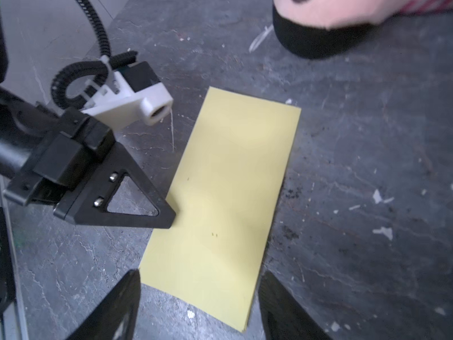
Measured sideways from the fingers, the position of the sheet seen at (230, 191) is 3 cm right.
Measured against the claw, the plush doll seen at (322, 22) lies right.
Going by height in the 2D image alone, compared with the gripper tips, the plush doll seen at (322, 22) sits higher.
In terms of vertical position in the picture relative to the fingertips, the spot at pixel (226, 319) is further down.
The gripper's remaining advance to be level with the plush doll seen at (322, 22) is 12 cm.
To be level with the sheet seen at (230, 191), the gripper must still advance 10 cm.
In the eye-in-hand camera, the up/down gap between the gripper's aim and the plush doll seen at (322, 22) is 12 cm up.
